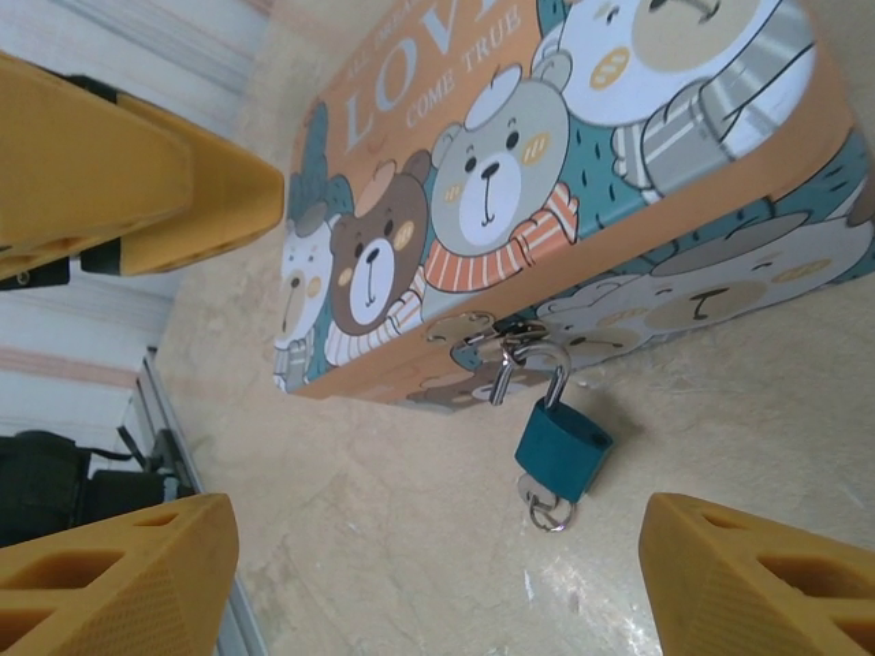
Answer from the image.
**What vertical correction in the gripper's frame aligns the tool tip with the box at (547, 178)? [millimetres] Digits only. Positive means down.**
-53

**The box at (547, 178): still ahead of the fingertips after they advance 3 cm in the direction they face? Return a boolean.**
true

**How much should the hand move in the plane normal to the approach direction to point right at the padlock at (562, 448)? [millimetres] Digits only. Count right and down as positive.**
[35, 27]

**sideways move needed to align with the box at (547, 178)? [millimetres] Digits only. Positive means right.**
21

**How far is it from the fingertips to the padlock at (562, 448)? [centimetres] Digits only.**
7.1

